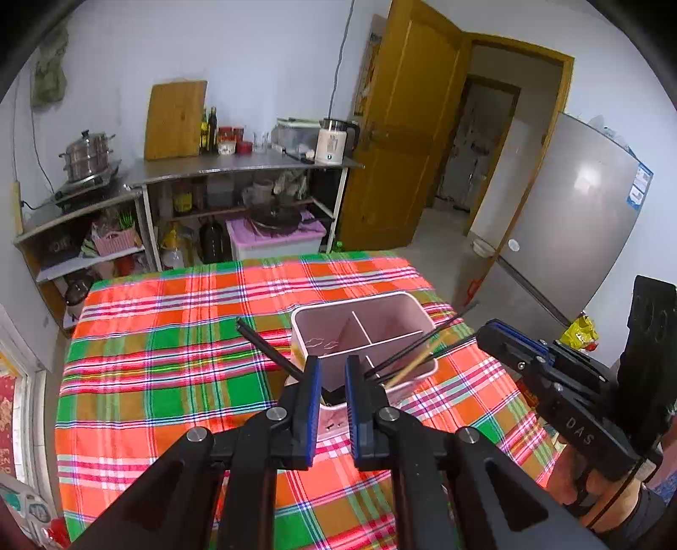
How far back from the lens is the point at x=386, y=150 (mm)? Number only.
1427
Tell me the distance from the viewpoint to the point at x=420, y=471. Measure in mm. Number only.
54
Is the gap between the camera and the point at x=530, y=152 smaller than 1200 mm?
no
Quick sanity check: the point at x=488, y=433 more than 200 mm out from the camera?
yes
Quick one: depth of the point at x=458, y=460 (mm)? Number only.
56
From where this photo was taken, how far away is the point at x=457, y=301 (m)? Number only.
1.778
